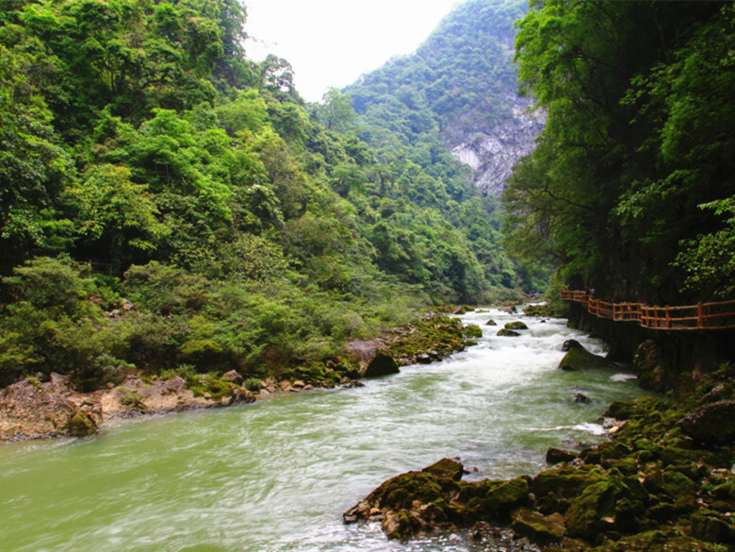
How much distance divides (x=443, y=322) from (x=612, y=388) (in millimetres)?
15572

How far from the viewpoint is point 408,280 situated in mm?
41831

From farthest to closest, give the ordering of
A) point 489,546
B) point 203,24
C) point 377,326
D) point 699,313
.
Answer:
1. point 203,24
2. point 377,326
3. point 699,313
4. point 489,546

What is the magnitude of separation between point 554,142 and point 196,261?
1690 centimetres

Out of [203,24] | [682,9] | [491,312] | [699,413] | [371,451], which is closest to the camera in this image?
[699,413]

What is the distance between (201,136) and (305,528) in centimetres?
2247

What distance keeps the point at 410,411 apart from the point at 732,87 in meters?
9.71

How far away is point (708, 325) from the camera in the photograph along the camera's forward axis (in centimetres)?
978

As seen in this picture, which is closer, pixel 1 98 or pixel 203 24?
pixel 1 98

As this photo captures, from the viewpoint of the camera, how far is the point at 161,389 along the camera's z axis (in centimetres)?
1129

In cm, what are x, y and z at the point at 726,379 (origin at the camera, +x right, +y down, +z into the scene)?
(731, 211, 863)

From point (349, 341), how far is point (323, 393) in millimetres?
5623

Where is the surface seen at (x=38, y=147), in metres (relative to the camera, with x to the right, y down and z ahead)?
(-9.96, -3.88, 13.09)

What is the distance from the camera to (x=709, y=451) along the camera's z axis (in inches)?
246

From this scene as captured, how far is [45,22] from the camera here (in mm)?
21248

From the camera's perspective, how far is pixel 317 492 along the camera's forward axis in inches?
258

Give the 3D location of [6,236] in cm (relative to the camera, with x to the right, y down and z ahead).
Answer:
(-936, -102, 1122)

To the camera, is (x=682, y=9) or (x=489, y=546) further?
(x=682, y=9)

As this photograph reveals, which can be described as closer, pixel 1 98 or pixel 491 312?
pixel 1 98

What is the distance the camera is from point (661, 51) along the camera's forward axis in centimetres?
1307

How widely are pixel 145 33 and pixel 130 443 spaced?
1118 inches

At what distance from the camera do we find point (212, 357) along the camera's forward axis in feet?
43.9

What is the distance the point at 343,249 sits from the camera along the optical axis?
29.5 meters
